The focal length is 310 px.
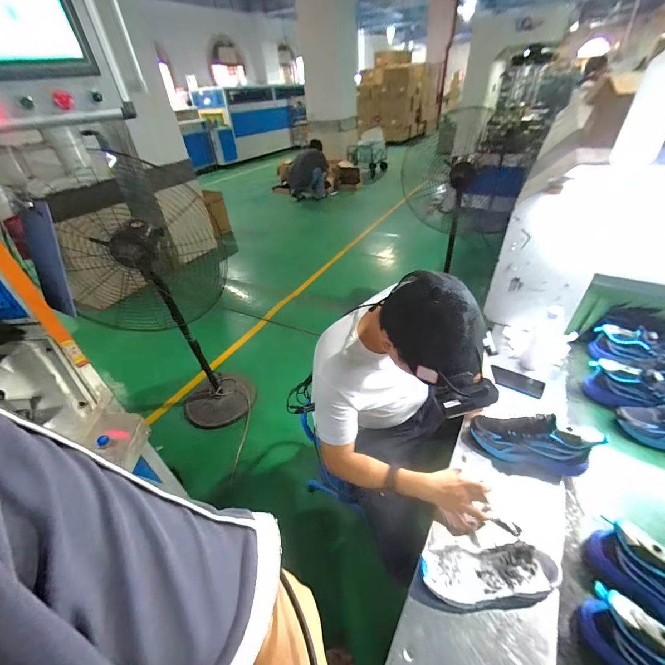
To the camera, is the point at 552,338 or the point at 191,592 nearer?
the point at 191,592

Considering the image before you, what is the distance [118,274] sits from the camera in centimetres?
121.1

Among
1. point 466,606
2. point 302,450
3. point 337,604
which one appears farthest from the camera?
point 302,450

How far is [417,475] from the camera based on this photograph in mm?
717

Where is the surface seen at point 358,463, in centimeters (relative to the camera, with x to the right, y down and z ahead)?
(6.3, 31.8, 76.2)

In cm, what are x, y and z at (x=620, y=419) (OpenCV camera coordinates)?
(79.6, 24.1, 87.0)

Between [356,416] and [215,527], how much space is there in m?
0.569

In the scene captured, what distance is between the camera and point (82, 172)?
0.978m

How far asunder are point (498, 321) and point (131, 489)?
4.239ft

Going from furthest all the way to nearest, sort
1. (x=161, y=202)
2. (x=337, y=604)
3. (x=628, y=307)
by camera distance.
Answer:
(x=161, y=202), (x=337, y=604), (x=628, y=307)

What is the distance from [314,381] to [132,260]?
927 mm

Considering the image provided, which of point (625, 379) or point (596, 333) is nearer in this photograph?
point (625, 379)

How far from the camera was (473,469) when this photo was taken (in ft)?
2.508

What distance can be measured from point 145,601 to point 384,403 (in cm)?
75.0

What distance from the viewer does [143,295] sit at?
1.318m

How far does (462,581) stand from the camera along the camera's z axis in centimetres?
59.3

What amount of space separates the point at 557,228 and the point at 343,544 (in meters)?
1.408

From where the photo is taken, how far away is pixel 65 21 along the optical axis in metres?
0.704

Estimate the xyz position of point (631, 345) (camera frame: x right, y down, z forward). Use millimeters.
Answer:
(962, 42, 1011)

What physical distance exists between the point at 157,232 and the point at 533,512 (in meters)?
1.486

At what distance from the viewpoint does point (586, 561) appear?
25.39 inches

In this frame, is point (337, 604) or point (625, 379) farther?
point (337, 604)

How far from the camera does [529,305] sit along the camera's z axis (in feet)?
3.748
